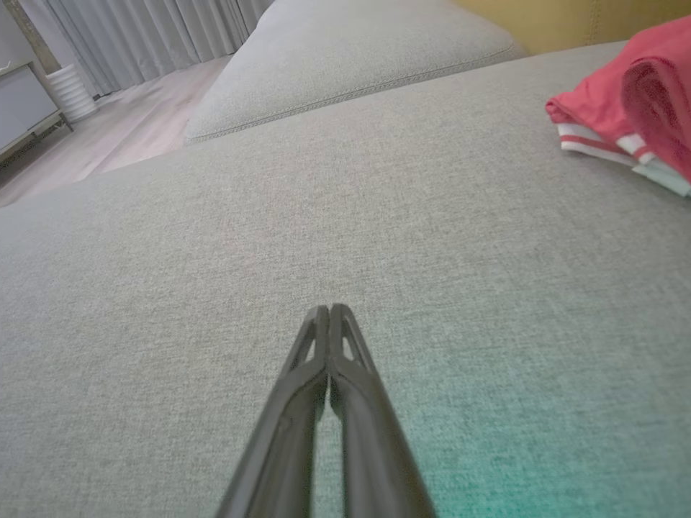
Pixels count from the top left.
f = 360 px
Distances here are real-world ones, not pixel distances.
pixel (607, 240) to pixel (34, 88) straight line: 3169 mm.
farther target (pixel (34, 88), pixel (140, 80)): Pixel (140, 80).
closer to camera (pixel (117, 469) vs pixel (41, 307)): Pixel (117, 469).
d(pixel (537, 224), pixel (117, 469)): 198 mm.
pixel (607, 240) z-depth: 150 mm.
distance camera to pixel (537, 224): 164 mm.
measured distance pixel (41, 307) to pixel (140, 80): 3839 mm.
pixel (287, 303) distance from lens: 157 mm.
